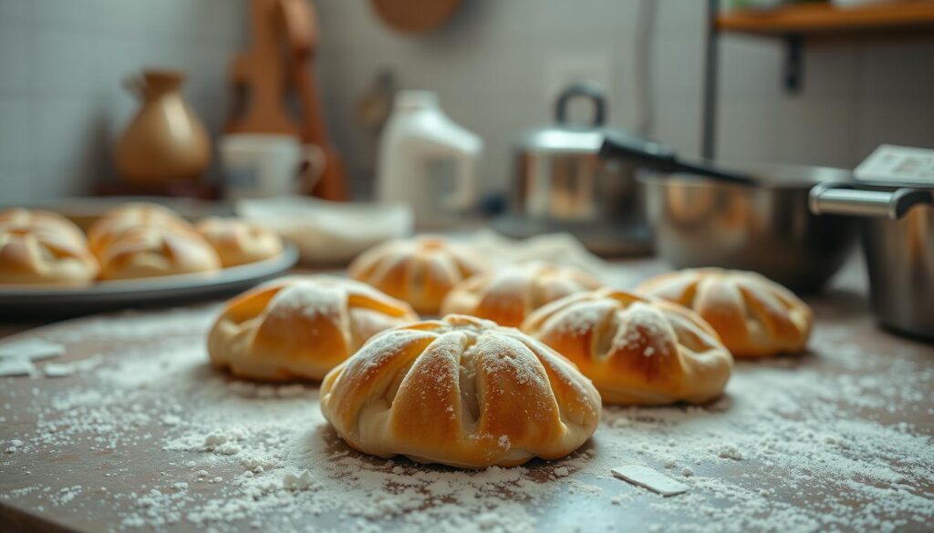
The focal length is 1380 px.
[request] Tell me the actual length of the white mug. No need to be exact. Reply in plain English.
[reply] The object referred to as the white mug is roughly 0.1 metres long.
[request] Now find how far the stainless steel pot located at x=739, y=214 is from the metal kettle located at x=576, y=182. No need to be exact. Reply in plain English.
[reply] The direct distance between the metal kettle located at x=576, y=182 and the stainless steel pot located at x=739, y=214 works out to 0.2 metres.
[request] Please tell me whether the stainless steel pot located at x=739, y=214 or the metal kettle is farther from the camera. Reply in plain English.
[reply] Of the pair the stainless steel pot located at x=739, y=214 and the metal kettle, the one farther out is the metal kettle.
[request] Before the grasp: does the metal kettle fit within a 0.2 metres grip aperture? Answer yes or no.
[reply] yes
